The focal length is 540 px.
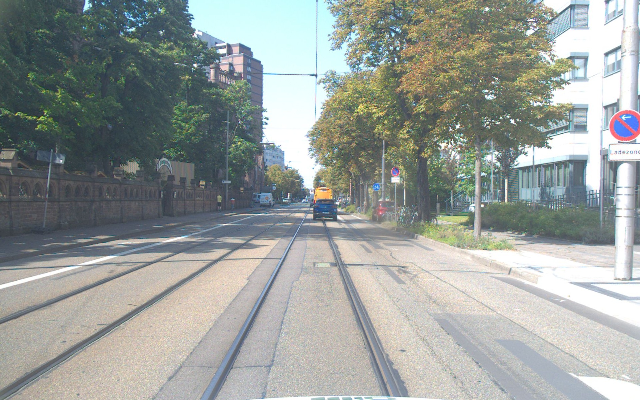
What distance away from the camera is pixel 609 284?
9727mm

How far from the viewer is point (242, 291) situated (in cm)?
910

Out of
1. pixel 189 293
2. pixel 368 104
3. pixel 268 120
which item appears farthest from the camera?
pixel 268 120

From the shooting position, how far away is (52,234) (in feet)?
67.5

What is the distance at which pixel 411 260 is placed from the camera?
568 inches

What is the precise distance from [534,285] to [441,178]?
156 ft

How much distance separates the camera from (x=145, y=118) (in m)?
35.7

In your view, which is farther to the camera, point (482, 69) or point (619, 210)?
point (619, 210)

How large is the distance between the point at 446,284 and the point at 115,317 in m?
6.14

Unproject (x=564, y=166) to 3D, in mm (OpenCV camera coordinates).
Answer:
(15416, -1888, 34746)

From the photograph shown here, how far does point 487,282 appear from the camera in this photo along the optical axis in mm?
10949

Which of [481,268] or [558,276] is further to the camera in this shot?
[481,268]

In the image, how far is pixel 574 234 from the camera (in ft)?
65.3

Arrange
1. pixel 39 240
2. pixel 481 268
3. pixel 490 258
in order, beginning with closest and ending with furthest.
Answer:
pixel 481 268 < pixel 490 258 < pixel 39 240

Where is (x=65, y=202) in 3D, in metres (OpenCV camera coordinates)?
(-10.74, 0.21, 22.27)

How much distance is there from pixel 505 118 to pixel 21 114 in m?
26.3

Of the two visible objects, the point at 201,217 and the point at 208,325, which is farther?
the point at 201,217

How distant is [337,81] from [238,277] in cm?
2109

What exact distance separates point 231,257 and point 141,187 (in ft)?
66.4

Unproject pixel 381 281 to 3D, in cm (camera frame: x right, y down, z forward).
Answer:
(110, 156, 1042)

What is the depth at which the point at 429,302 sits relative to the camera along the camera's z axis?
8.37m

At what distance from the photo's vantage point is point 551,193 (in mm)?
36557

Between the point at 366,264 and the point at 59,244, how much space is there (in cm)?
1076
